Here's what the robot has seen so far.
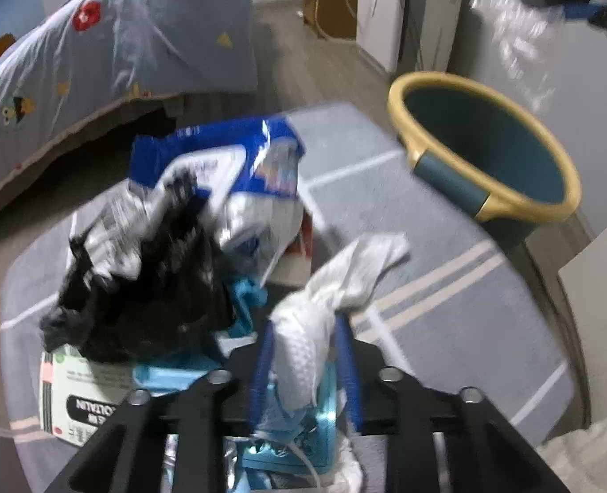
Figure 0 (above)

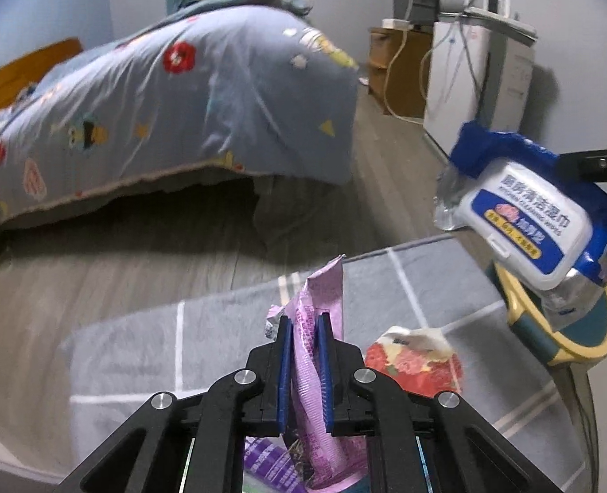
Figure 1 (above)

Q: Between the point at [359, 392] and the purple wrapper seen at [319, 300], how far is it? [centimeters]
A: The purple wrapper seen at [319, 300] and the point at [359, 392] sit about 6.1 centimeters from each other.
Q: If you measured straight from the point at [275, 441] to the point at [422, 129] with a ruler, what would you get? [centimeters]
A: The real-world distance between the point at [275, 441] and the point at [422, 129] is approximately 138.4 centimeters.
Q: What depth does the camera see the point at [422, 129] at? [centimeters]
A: The camera is separated from the point at [422, 129] by 117.6 centimeters.
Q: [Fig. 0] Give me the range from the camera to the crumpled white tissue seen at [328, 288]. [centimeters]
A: From the lens, the crumpled white tissue seen at [328, 288] is about 15.5 centimeters away.
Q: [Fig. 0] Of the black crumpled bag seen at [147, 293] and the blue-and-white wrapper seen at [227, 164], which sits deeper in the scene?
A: Of the black crumpled bag seen at [147, 293] and the blue-and-white wrapper seen at [227, 164], the one with the larger depth is the blue-and-white wrapper.
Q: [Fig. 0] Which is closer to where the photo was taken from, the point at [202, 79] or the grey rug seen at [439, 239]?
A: Checking the point at [202, 79] against the grey rug seen at [439, 239], the one with less depth is the grey rug seen at [439, 239].
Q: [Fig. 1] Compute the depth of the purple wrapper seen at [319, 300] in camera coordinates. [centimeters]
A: Measured from the camera, the purple wrapper seen at [319, 300] is 13.0 centimeters away.
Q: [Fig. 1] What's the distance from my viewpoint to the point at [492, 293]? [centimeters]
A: Along the camera's viewing axis, the point at [492, 293] is 25.6 centimeters out.
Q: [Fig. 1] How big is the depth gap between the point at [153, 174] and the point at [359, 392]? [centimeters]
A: From the viewpoint, the point at [153, 174] is farther than the point at [359, 392] by approximately 47.3 centimeters.
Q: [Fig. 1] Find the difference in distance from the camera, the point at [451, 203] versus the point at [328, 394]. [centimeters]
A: The depth gap between the point at [328, 394] and the farther point at [451, 203] is 11.8 centimeters.
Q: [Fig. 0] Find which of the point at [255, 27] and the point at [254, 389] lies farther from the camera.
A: When the point at [255, 27] and the point at [254, 389] are compared by camera distance, the farther is the point at [255, 27].
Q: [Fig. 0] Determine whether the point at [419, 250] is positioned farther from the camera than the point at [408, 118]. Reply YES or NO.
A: NO.
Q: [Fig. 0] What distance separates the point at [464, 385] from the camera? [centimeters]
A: Measured from the camera, the point at [464, 385] is 13.6 centimeters away.
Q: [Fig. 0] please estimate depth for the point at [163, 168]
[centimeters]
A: Judging by eye, the point at [163, 168] is 19.5 centimeters from the camera.
